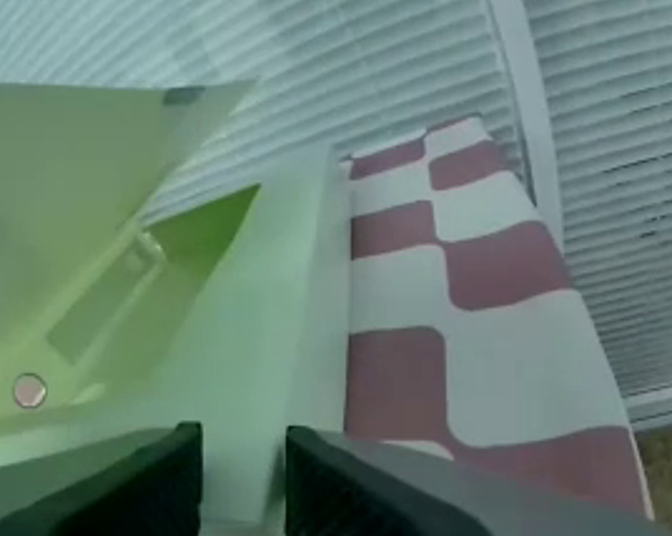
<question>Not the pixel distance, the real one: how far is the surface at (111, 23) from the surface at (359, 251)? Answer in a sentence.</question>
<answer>The 3D distance between the surface at (111, 23) and the surface at (359, 251) comes to 19.2 inches.</answer>
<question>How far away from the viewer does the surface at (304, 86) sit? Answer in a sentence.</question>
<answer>Relative to the camera, the surface at (304, 86) sits at a depth of 18.1 inches.</answer>
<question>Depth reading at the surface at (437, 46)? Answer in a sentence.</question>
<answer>Measured from the camera, the surface at (437, 46) is 16.2 inches away.</answer>
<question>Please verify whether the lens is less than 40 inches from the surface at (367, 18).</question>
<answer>yes</answer>
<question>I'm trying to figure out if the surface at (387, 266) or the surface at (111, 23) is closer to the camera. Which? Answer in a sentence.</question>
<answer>For the surface at (387, 266) versus the surface at (111, 23), closer to the camera is the surface at (387, 266).</answer>
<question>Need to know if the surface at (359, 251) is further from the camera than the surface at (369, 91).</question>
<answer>no</answer>
